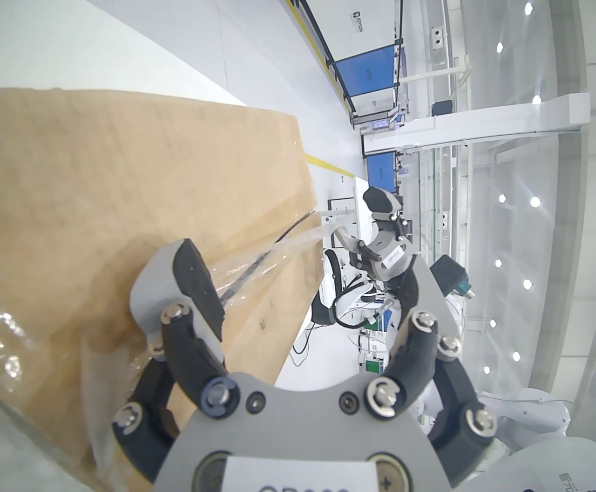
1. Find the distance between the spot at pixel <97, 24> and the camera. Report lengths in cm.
Around 19.9 cm.
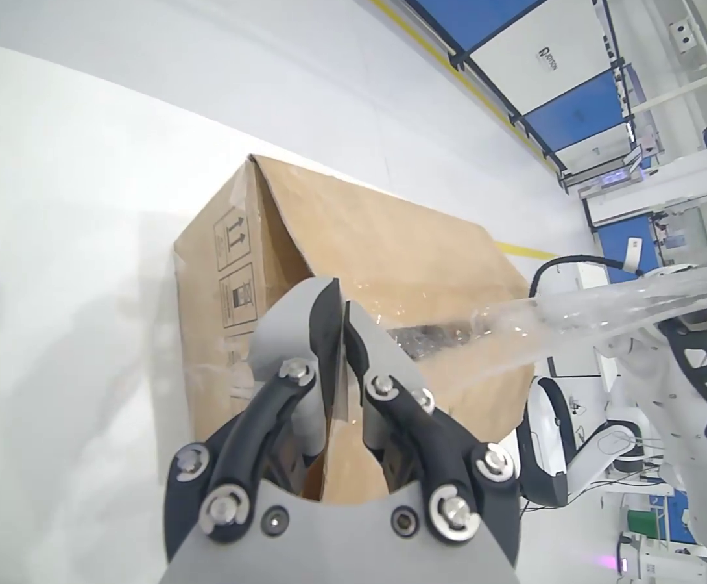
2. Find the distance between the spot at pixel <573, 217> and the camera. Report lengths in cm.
Around 488.1 cm.
